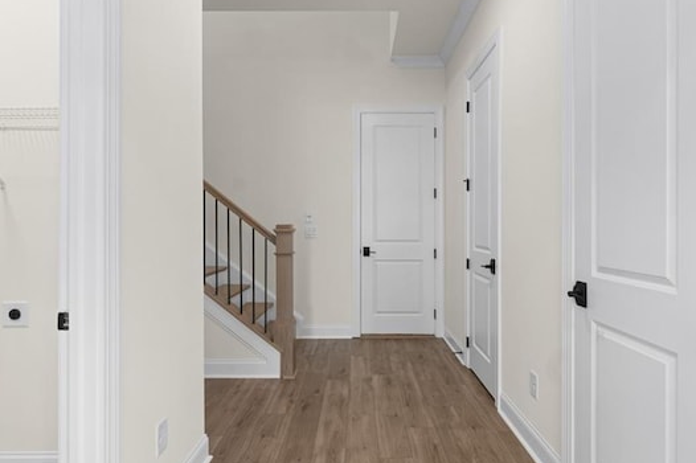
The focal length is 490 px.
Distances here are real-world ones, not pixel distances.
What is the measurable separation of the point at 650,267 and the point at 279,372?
294 cm

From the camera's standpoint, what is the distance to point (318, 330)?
5.23 m

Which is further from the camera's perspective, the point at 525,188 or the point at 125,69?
the point at 525,188

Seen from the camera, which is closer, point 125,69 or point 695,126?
point 695,126

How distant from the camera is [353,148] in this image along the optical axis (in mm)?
5241

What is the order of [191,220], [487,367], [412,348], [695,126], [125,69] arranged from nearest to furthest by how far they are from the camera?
1. [695,126]
2. [125,69]
3. [191,220]
4. [487,367]
5. [412,348]

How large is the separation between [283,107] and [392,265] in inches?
80.0

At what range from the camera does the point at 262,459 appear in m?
2.45

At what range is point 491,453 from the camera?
249 cm

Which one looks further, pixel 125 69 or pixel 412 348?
pixel 412 348

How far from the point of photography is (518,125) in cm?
279

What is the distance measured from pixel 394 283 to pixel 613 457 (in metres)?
3.60

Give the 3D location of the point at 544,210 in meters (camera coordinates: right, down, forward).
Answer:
(0.95, -0.10, 2.37)

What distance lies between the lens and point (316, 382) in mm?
3717

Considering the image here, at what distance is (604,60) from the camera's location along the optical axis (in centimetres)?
178

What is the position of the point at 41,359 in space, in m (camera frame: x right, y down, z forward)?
(-1.43, 0.60, 2.35)

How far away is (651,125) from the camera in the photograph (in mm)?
1487

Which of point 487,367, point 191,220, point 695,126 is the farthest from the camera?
point 487,367

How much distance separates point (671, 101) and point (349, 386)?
111 inches

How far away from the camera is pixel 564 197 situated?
2.07 meters

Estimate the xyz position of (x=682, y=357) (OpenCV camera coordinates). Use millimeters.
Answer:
(930, 352, 1351)

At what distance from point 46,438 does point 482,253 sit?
2831 mm

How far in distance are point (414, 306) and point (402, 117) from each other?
203 centimetres
